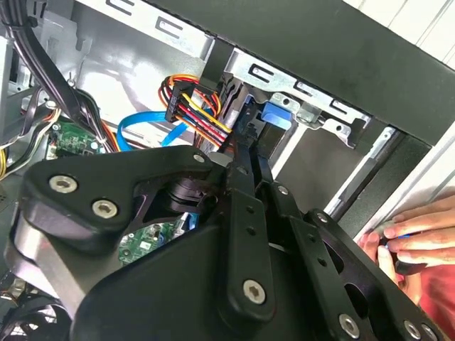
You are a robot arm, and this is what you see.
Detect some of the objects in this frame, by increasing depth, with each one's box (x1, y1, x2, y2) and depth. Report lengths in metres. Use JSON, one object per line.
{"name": "blue plastic latch", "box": [261, 102, 292, 130], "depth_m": 0.154}
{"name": "multicolored power cable", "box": [158, 74, 231, 147], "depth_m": 0.161}
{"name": "black cable bundle", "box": [0, 0, 116, 152], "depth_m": 0.229}
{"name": "green circuit board", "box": [46, 121, 103, 159], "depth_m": 0.308}
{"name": "green circuit board", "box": [119, 222, 177, 266], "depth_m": 0.384}

